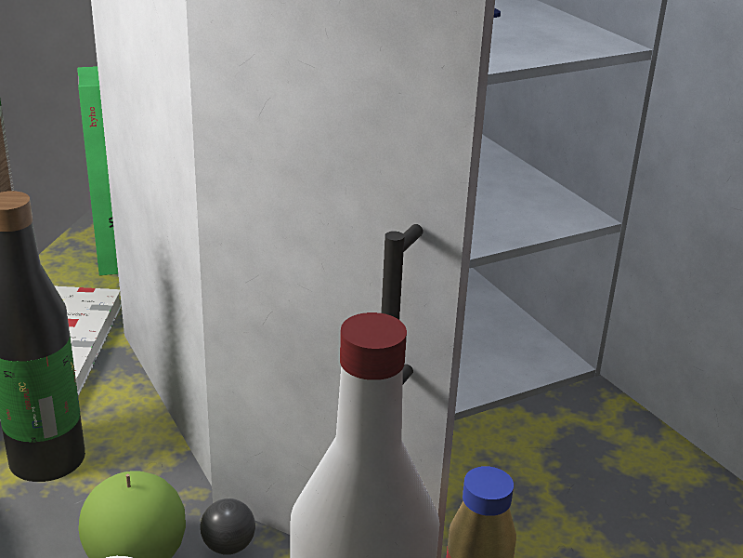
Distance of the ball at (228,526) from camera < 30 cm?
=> no
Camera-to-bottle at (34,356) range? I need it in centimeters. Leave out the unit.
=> 75.5
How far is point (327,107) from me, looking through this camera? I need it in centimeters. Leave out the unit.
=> 58.7
